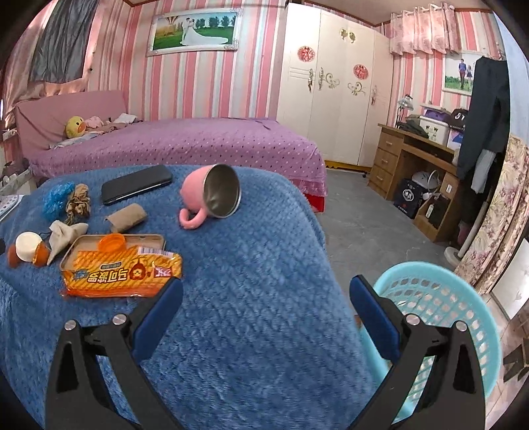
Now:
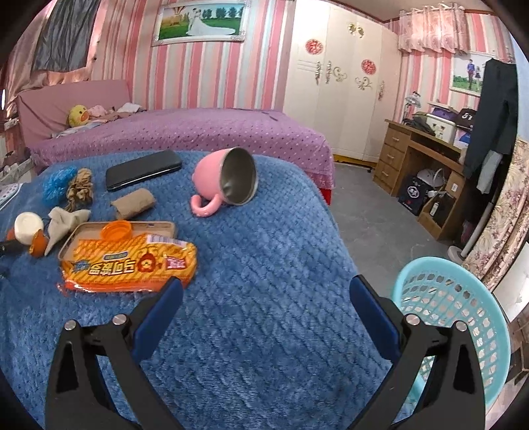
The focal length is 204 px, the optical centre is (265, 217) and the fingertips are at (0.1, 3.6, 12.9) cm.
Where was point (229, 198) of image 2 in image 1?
[213, 212]
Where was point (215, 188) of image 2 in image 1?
[200, 203]
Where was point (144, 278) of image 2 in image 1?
[135, 285]
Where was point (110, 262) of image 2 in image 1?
[106, 271]
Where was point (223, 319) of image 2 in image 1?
[202, 320]
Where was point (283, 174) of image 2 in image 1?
[267, 186]
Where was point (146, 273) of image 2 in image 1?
[137, 280]
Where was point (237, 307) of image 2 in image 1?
[215, 310]
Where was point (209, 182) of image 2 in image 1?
[195, 196]
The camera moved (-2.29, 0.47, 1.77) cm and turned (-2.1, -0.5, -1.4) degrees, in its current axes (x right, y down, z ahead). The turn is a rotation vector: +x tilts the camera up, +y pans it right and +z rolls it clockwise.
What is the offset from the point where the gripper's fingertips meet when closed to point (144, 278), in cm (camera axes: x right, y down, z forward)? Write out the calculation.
Match in image 1: (135, 285)
Lens distortion: too large to triangulate
Depth ≈ 14.3 cm
Right of the camera ≈ -10.0 cm
Down from the camera ≈ 5.1 cm
Offset = (right, down, depth) − fingertips = (-10.0, 5.1, 14.3) − (0.1, 3.6, 12.9) = (-10.1, 1.5, 1.4) cm
Between the fingers? no
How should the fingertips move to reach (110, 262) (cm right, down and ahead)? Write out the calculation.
Match in image 1: (106, 271)
Lens distortion: too large to triangulate
Depth ≈ 14.8 cm
Right of the camera ≈ -14.6 cm
Down from the camera ≈ 4.3 cm
Offset = (right, down, depth) − fingertips = (-14.6, 4.3, 14.8) − (0.1, 3.6, 12.9) = (-14.7, 0.7, 1.9) cm
Between the fingers? no
